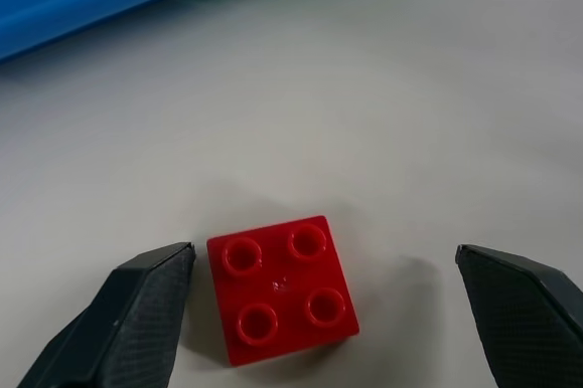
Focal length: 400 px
> Is the red block @ <281, 289> small enough across to fit a 2 centimetres opening?
no
> From this vantage point, how far off is the red block @ <281, 289>? [centimeters]
9.9
